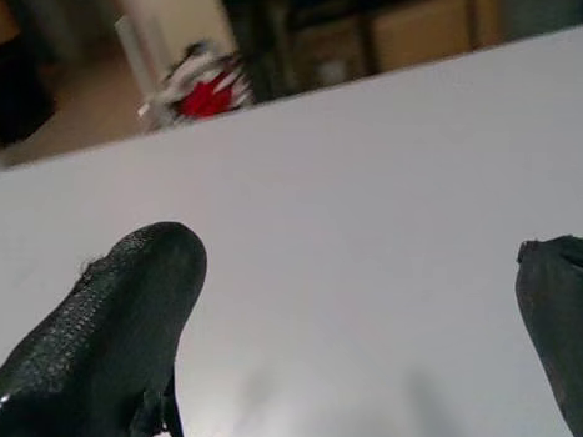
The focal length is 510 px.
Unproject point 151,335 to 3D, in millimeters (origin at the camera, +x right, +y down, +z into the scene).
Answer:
(-20, 17, 75)

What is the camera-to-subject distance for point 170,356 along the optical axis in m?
0.084

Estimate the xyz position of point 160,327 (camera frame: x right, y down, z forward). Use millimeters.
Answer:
(-20, 17, 79)

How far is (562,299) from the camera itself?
82mm

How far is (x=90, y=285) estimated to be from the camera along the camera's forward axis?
0.074m

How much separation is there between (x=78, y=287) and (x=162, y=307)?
13 millimetres

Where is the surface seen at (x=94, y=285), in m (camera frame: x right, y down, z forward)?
(-0.028, 0.009, 0.073)

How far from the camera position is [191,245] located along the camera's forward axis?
0.317 feet

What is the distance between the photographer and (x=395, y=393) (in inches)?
8.73

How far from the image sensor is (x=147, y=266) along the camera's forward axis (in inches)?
3.13

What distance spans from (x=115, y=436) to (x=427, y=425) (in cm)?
16.7

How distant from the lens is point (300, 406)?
8.99 inches

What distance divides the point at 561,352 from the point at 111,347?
7.3 centimetres

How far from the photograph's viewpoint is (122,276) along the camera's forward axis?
75 mm

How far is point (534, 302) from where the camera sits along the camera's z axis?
9.2cm
